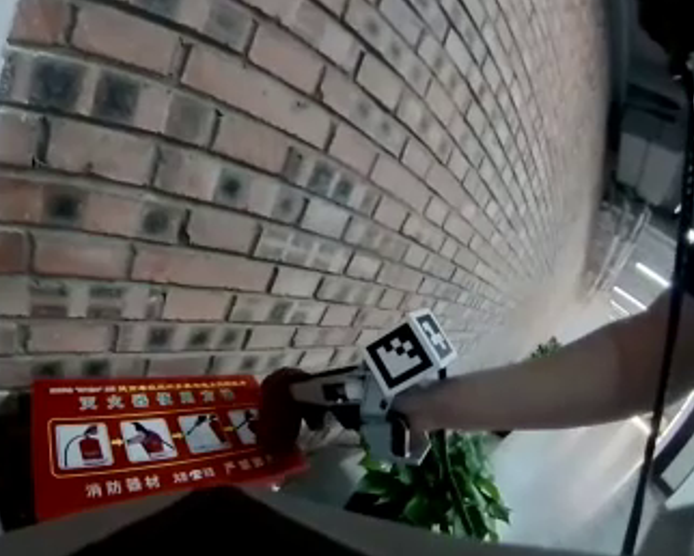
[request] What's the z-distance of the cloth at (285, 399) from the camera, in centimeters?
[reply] The cloth at (285, 399) sits about 41.7 cm away.
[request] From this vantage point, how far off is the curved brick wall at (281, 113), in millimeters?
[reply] 420 mm.
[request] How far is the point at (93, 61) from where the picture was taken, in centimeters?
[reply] I'd estimate 22.7 cm.
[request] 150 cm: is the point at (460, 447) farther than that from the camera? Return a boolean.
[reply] False
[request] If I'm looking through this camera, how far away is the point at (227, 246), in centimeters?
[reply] I'd estimate 44.6 cm.
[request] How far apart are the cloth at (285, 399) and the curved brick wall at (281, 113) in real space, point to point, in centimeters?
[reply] ~38.6 cm
